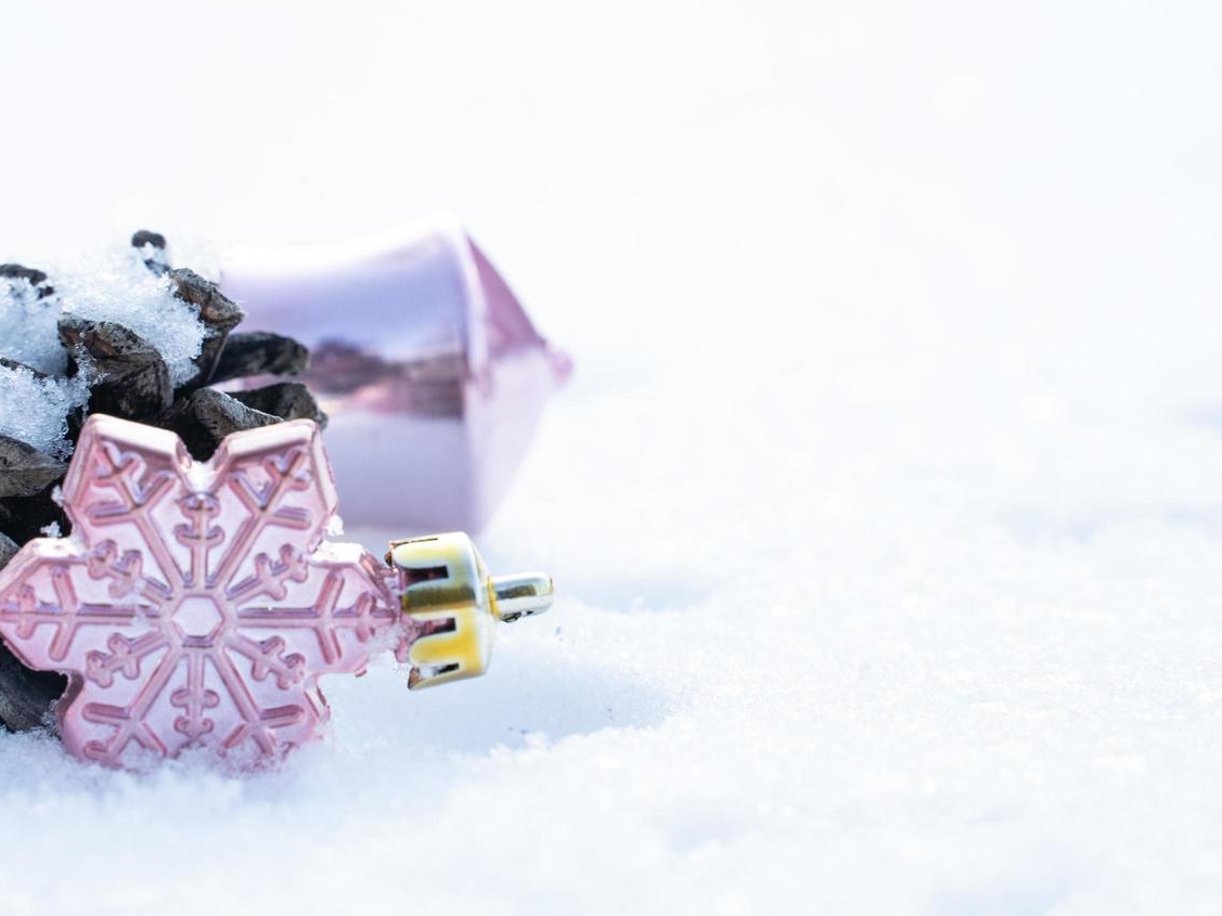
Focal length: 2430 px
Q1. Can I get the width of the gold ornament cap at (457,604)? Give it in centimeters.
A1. 1.5 centimeters

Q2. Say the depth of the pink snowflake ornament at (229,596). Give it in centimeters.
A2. 24.7 centimeters

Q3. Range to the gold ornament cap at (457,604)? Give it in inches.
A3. 9.7 inches

